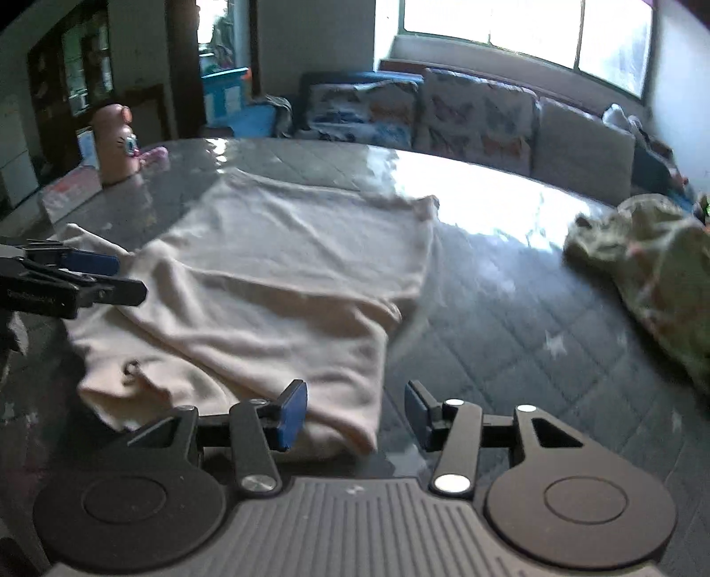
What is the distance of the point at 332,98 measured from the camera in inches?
61.03

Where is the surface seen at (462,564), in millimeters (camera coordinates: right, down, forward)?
(16, 38, 35)

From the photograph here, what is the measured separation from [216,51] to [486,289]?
13.951ft

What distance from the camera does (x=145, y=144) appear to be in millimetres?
2302

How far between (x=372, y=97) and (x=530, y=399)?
1753mm

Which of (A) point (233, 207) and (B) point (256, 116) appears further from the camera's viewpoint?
(B) point (256, 116)

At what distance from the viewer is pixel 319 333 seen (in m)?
0.226

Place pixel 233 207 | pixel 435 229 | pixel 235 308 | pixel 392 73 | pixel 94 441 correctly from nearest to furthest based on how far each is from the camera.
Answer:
1. pixel 94 441
2. pixel 235 308
3. pixel 435 229
4. pixel 233 207
5. pixel 392 73

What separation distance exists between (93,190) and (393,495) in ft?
2.199

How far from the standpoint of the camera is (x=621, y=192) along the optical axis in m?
1.253

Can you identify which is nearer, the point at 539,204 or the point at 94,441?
the point at 94,441

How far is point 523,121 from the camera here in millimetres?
1335

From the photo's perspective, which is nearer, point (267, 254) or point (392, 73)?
point (267, 254)

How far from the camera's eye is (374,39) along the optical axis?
57.71 inches

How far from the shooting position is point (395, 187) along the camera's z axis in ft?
1.371

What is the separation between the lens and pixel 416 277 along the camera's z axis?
0.915ft

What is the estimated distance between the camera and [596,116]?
1.554 m

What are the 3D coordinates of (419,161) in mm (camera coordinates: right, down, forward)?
(104, -239, 500)

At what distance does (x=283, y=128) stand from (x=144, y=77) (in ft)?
5.628

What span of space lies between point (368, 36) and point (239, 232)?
1894 mm

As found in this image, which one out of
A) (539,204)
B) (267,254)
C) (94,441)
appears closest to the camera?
(94,441)

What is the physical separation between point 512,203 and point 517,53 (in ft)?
7.746

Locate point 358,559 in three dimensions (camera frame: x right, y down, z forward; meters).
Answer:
(0.000, 0.037, 0.038)
